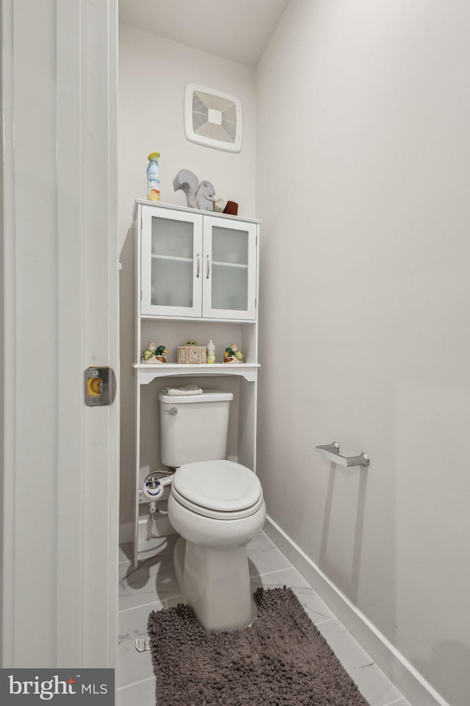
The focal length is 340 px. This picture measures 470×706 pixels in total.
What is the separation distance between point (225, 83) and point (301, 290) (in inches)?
52.2

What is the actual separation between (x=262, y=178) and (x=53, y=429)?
1.82 metres

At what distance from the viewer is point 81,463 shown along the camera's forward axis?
0.45 metres

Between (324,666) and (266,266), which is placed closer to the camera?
(324,666)

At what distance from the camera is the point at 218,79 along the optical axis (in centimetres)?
187

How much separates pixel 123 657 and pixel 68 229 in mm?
1269

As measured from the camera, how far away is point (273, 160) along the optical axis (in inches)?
69.1

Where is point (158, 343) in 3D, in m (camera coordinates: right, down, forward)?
(-0.40, -0.05, 1.77)

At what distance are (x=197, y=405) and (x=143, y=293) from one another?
0.58 m

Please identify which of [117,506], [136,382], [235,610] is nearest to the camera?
[117,506]

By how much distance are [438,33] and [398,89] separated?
14cm

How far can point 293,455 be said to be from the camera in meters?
1.56

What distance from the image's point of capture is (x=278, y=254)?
1.70 metres

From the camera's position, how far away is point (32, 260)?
428mm

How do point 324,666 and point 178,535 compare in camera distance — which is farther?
point 178,535

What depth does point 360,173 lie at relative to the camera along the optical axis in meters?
1.17

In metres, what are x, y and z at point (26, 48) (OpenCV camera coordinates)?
(-0.26, -0.38, 0.42)

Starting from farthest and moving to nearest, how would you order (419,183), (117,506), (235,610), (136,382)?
(136,382) → (235,610) → (419,183) → (117,506)

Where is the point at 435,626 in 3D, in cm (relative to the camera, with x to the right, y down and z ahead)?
(52, 71, 88)

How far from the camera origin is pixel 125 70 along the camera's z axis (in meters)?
1.69

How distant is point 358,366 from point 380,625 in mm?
802

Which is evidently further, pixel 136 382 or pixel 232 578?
pixel 136 382

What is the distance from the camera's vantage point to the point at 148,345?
1.71 m
